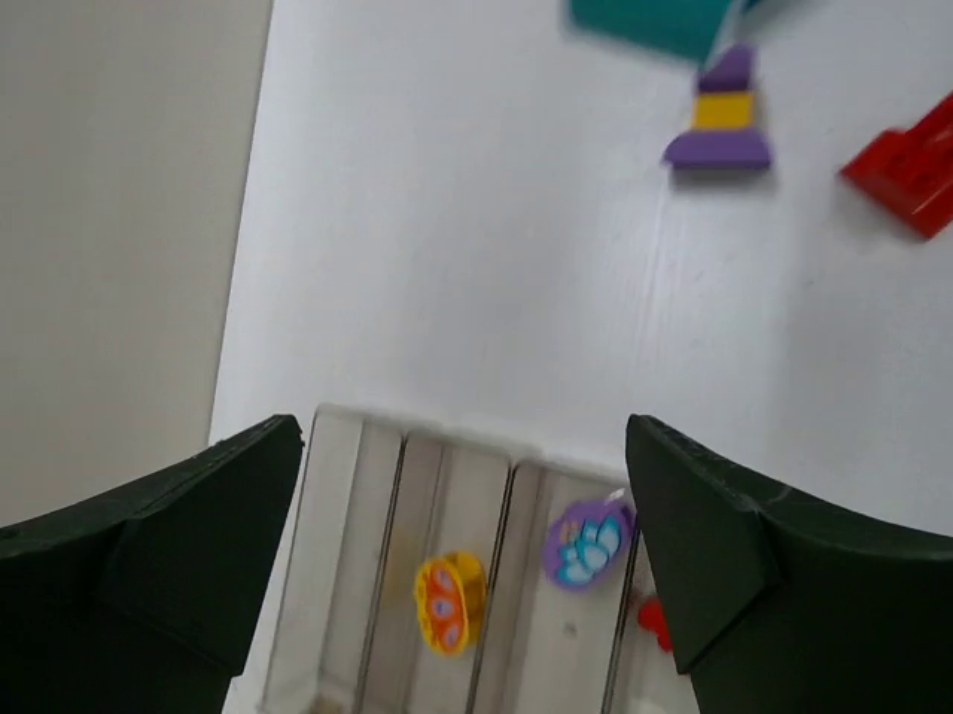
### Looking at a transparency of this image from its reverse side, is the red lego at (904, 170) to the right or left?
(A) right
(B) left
B

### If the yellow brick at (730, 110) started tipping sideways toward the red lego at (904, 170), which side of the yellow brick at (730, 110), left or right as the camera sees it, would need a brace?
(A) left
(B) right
B

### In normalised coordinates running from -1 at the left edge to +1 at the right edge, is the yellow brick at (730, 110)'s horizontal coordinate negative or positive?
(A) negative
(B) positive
B

